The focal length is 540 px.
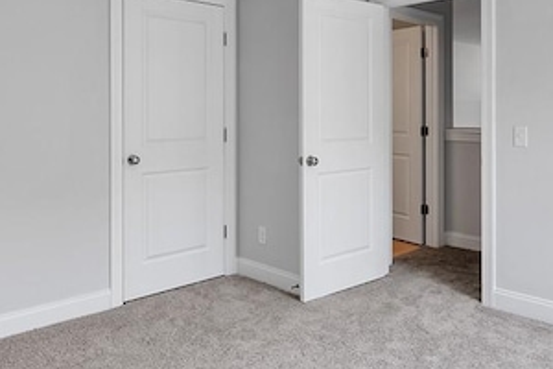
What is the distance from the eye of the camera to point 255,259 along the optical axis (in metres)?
4.01

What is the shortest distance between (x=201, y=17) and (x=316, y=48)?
0.90 m

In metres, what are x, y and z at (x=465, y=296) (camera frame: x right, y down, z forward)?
(1.23, 0.71, 3.58)

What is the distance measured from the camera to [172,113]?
3.66m

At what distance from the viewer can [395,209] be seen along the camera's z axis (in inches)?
203

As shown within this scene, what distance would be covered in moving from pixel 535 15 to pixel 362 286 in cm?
207

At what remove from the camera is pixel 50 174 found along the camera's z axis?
3.17 metres

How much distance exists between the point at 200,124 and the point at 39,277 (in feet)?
4.49

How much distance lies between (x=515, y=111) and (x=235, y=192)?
6.65 feet

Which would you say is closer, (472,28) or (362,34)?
(362,34)

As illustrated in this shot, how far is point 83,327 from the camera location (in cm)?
321

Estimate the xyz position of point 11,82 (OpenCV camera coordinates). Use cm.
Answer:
(-143, -57, 298)

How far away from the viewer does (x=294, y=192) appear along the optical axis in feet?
12.0

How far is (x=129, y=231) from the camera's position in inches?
140

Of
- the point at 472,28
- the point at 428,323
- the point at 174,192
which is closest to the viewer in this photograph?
the point at 428,323

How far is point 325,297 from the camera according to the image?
3.59 meters

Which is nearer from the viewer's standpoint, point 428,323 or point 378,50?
point 428,323

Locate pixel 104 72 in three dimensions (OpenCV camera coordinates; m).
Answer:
(-1.05, -0.69, 3.31)

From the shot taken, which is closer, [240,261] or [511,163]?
[511,163]

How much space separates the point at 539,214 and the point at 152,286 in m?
2.45

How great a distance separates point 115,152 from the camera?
11.2 ft

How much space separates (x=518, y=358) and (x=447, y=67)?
9.42ft

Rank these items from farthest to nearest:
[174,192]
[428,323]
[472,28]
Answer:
[472,28] > [174,192] > [428,323]
